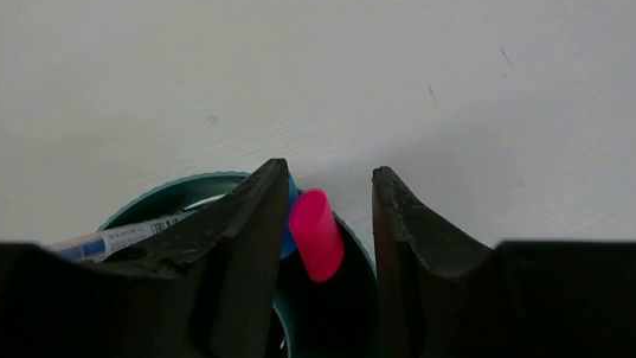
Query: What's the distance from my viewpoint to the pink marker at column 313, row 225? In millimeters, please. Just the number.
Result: 192
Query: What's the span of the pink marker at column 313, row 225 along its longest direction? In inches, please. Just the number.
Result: 1.5
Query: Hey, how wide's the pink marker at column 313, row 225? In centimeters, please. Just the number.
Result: 1.9
